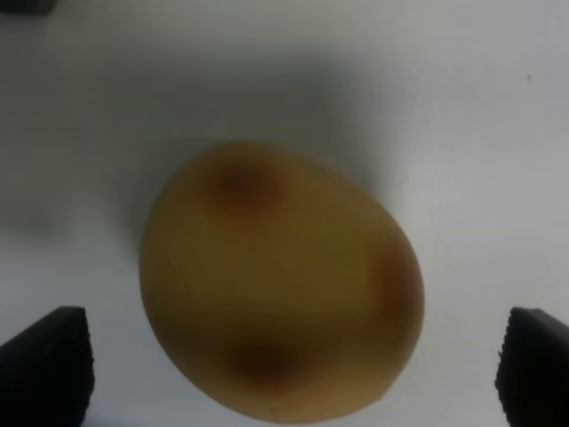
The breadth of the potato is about 0.073 m.
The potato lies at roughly 0.119 m from the camera.
